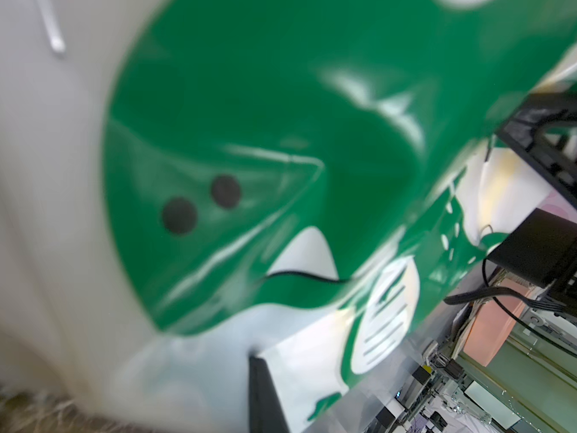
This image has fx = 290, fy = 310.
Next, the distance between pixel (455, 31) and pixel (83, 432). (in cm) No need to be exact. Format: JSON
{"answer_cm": 14}

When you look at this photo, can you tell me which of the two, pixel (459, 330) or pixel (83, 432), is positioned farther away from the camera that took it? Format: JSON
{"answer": "pixel (459, 330)"}

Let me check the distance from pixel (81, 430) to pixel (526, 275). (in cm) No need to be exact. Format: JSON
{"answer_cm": 35}

